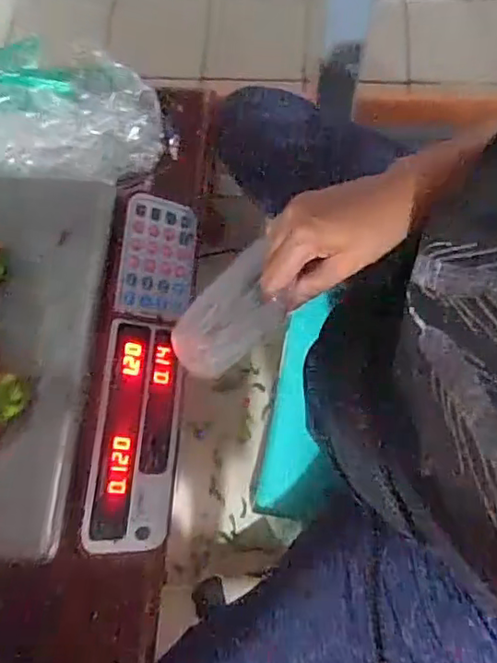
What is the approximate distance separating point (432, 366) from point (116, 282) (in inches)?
14.25

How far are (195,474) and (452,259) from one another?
804 millimetres

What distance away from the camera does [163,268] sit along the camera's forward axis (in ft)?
1.944

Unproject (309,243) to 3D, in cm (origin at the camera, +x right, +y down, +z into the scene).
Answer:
(4.3, -6.3, 38.5)

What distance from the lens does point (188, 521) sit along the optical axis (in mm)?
1001

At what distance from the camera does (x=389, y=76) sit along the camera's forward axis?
1.018 metres

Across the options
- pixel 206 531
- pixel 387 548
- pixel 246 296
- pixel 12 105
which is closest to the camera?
pixel 246 296

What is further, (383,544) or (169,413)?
(169,413)

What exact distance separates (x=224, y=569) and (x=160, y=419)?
1.630 ft

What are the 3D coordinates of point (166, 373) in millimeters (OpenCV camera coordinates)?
(-82, 38, 589)

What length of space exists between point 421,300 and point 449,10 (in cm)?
85.7

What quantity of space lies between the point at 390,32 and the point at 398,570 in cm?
87.4

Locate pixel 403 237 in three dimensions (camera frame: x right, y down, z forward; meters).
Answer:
(0.109, -0.068, 0.387)

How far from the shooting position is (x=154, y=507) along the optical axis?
56.9cm

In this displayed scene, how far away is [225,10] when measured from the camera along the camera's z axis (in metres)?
1.370

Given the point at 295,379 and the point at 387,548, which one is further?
the point at 295,379

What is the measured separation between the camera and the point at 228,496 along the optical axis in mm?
1021

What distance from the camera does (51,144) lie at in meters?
0.586

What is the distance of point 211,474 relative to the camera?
1.025m

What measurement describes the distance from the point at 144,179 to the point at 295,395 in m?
0.290

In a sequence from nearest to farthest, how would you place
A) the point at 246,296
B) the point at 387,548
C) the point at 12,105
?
the point at 246,296 → the point at 387,548 → the point at 12,105

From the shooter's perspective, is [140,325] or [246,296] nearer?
[246,296]

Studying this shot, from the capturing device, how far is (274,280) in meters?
0.401
